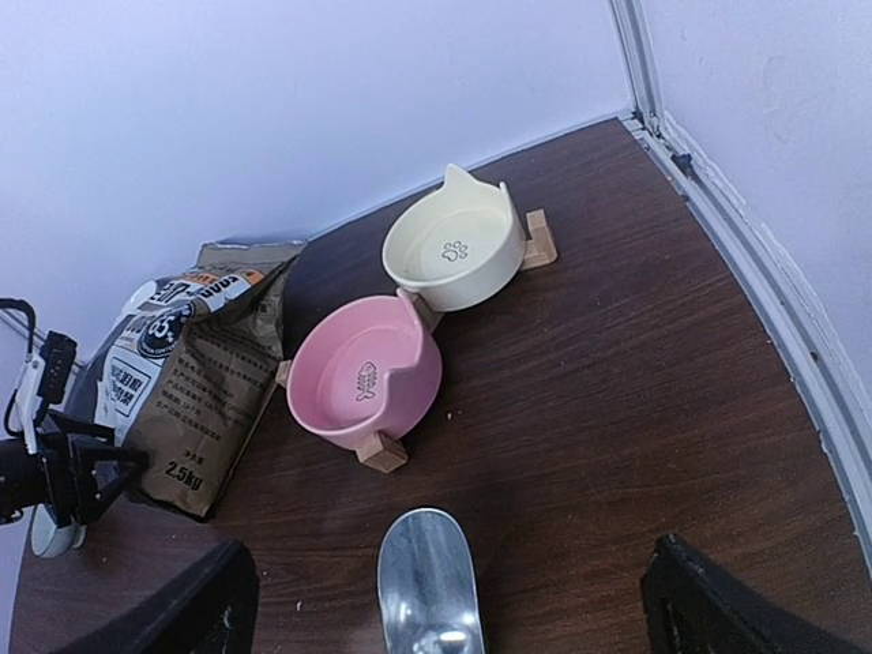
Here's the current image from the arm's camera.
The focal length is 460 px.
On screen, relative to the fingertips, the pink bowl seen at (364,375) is higher.
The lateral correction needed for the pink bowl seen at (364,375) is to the left.
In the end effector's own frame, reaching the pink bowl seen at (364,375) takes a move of 0.07 metres left, 0.10 metres down and 0.27 metres forward.
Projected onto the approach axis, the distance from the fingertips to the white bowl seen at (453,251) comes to 0.35 metres.
